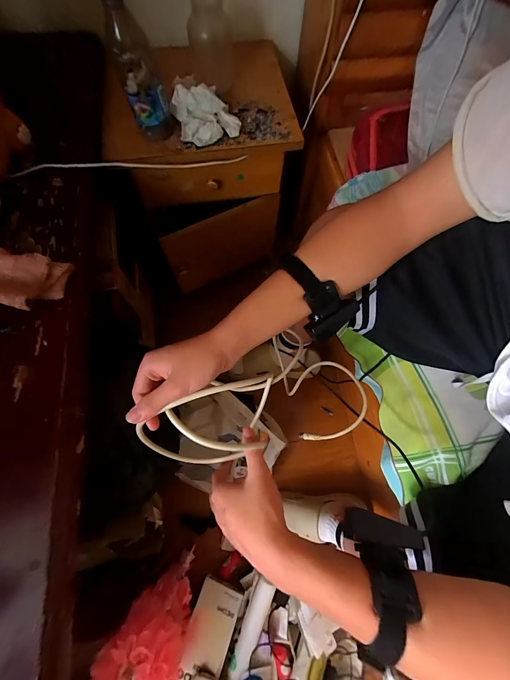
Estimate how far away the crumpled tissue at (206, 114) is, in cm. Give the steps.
Edges: (175, 118), (238, 118)
Actual span ≈ 12.0 cm
Apparent span = 238 - 175 = 63 px
Focal length ≈ 280 px
Depth = focal length × actual span / apparent span = 280 × 12.0 / 63 = 53.3 cm
